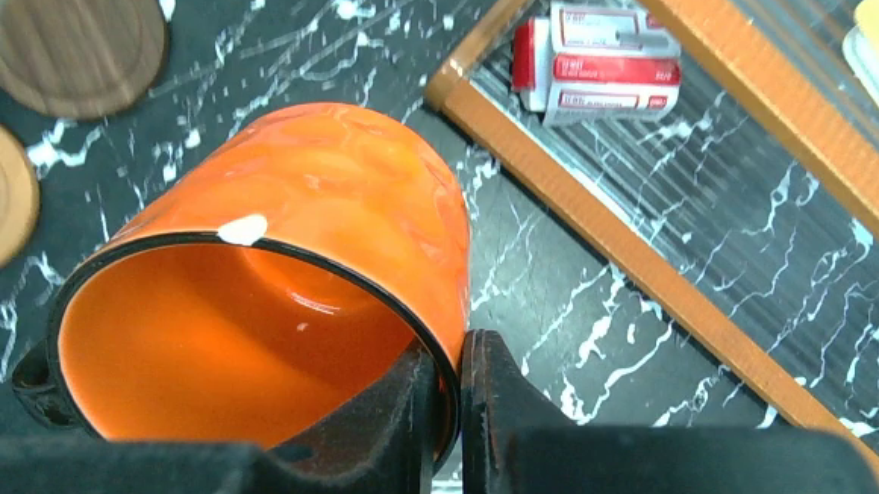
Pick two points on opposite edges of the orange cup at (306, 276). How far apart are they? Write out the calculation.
Actual span ≈ 7.9 cm
Endpoints: (82, 264), (467, 285)
Span in the image = sqrt((467 - 82)^2 + (285 - 264)^2) = 386 px
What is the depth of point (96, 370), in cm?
13.5
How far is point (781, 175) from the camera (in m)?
0.370
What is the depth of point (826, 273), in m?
0.378
